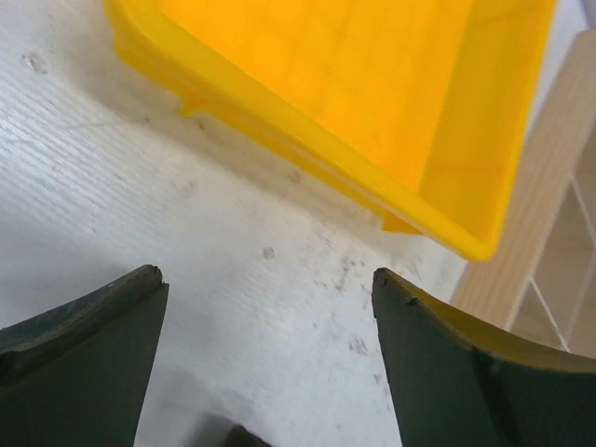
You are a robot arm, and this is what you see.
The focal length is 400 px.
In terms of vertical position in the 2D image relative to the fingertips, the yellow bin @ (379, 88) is further up.
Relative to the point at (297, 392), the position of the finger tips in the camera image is higher.
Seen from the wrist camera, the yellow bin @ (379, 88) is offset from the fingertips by 3 inches to the right.
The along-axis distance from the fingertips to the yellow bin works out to 6 inches.
